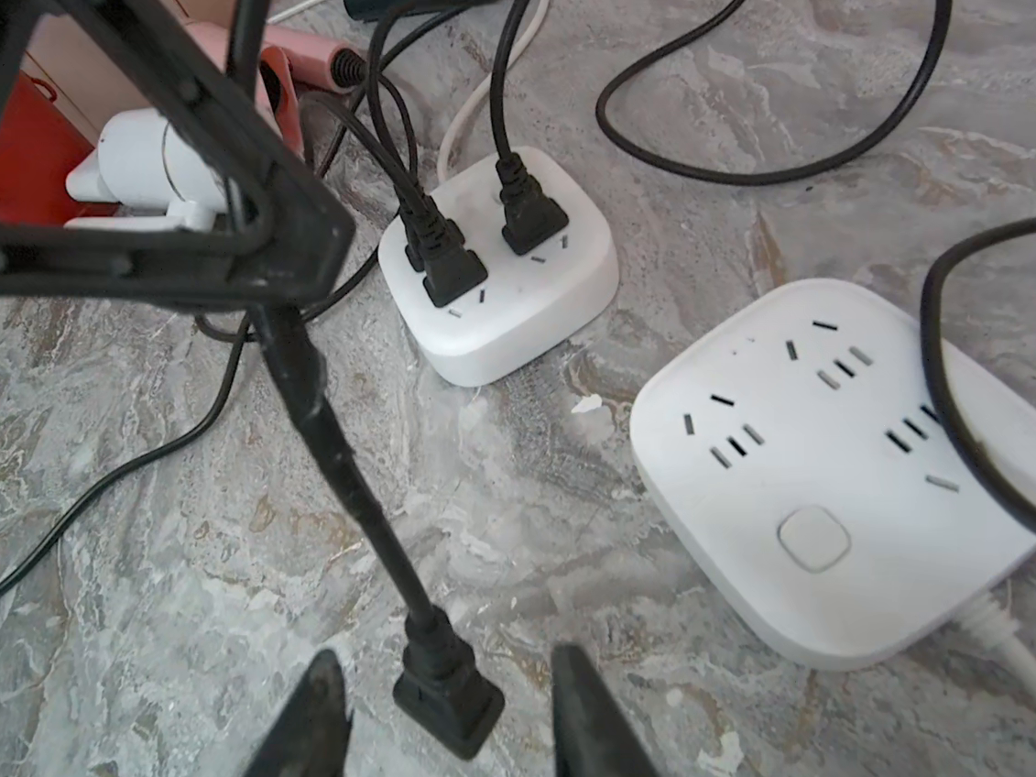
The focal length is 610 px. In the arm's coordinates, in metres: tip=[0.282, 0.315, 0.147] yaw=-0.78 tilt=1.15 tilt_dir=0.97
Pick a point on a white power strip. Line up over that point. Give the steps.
White power strip: at (513, 324)
Where the gripper would land: (605, 763)
Gap right in the image ≈ -0.013 m
Gap up in the image ≈ 0.139 m
Image right, in the arm's axes = (cos(yaw), sin(yaw)) = (cos(-0.78), sin(-0.78)) = (0.711, -0.703)
Image up, in the arm's axes = (-sin(yaw), cos(yaw)) = (0.703, 0.711)
Move = gap right * image right + gap up * image up = -0.013 * (0.711, -0.703) + 0.139 * (0.703, 0.711) = (0.088, 0.108) m
New position = tip + move = (0.282, 0.315) + (0.088, 0.108) = (0.370, 0.423) m
Distance to move = sqrt(0.088^2 + 0.108^2) = 0.139 m
Lined up already (within 0.02 m)? 0.139 >= 0.02, so no
